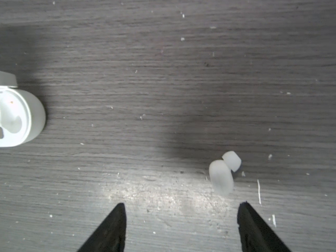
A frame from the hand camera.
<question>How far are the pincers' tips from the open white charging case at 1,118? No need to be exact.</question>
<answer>roughly 14 cm</answer>
